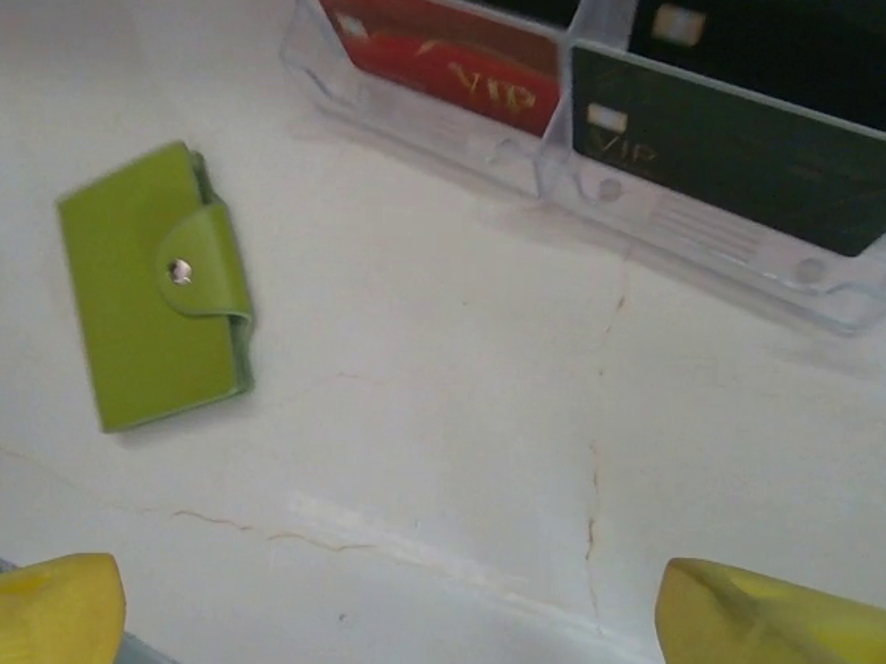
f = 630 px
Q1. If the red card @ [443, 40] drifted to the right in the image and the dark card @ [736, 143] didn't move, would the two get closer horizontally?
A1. Yes

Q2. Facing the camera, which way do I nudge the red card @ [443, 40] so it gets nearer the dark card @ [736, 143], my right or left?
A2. Left

